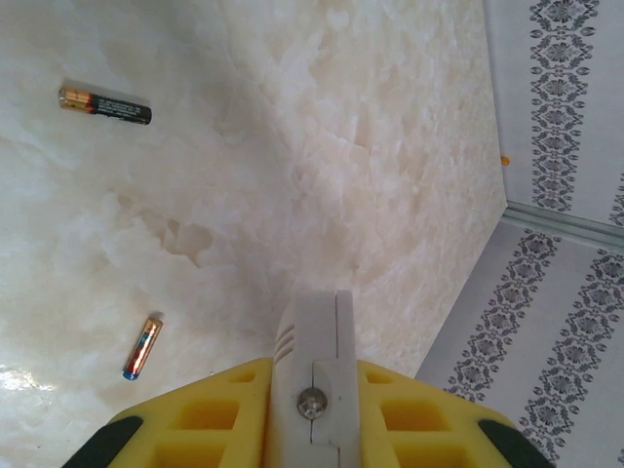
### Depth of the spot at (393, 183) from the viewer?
Close to 0.435 m.

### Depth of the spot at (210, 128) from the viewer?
Close to 0.248 m.

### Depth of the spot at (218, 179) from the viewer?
Close to 0.266 m.

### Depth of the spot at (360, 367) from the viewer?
Close to 0.084 m.

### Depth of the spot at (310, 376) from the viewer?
Close to 0.068 m.

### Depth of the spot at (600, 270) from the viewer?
Close to 0.725 m.

